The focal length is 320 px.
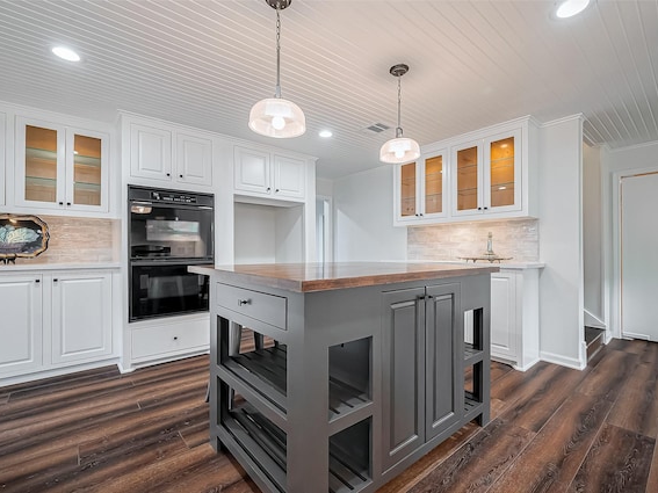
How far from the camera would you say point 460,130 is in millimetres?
3521

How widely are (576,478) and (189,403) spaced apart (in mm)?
2353

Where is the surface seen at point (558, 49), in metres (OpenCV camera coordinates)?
(1.48, -1.27, 2.08)

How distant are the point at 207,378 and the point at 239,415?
3.54ft

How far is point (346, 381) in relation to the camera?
163 cm

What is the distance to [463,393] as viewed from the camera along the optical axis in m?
1.90

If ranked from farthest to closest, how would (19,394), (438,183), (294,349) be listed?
(438,183) → (19,394) → (294,349)

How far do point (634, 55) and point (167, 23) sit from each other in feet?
9.70

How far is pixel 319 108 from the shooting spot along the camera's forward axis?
2.98 m

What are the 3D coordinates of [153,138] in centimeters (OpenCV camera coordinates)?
(-169, -104, 314)

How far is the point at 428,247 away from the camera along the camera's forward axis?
4.48 meters

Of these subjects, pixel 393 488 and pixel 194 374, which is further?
pixel 194 374

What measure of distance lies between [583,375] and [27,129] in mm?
5393

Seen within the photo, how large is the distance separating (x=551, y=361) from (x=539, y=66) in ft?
8.77

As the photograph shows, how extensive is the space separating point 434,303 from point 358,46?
1.67m

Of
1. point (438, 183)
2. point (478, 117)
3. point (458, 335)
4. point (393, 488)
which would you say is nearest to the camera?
point (393, 488)

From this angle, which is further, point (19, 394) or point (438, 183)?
point (438, 183)

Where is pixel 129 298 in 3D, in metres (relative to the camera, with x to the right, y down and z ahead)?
(-1.82, 0.48, 2.97)

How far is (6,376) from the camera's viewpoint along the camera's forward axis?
265 cm

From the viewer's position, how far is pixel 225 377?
1.72m

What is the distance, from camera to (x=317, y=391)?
1.22 meters

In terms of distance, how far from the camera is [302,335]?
3.90ft

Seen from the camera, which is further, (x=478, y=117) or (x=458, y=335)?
(x=478, y=117)
